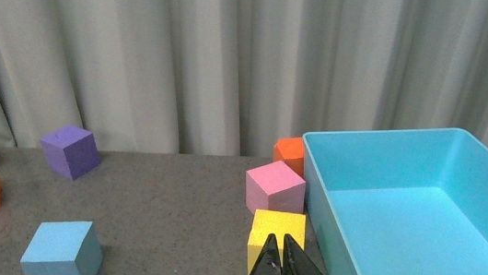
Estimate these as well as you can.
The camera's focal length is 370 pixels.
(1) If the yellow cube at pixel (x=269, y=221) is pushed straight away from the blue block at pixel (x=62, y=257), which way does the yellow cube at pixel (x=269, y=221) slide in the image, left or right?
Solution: Right
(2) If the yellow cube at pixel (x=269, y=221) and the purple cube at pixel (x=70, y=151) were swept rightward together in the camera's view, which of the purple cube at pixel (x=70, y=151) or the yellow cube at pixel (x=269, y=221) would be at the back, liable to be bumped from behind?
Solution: The purple cube
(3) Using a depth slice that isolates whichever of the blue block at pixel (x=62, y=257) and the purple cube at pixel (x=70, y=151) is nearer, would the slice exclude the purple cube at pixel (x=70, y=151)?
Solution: Yes
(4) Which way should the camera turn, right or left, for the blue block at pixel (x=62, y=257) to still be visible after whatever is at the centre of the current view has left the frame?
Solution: Left
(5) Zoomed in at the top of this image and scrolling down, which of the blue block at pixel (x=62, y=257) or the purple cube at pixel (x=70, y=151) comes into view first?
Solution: The purple cube
